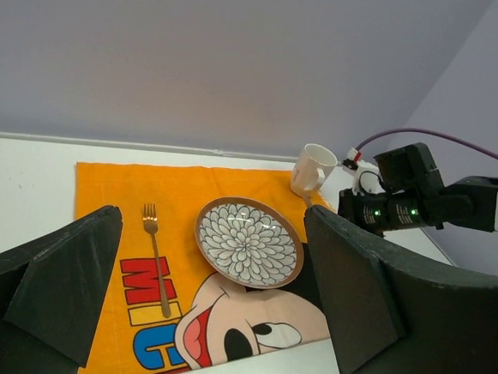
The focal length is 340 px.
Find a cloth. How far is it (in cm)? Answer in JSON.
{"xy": [222, 322], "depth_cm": 49.3}
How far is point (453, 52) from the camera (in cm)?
86.0
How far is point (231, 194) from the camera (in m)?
0.72
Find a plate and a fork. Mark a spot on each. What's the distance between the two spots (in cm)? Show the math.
Plate: pixel (245, 238), depth ≈ 62.8 cm
Fork: pixel (150, 214), depth ≈ 60.7 cm
Gap across the image ≈ 18.0 cm
Depth gap = 62.8 - 60.7 = 2.1 cm
Total distance = sqrt(gap across the image^2 + depth gap^2) = sqrt(18.0^2 + 2.1^2) = 18.1 cm
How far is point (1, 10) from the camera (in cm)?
54.6
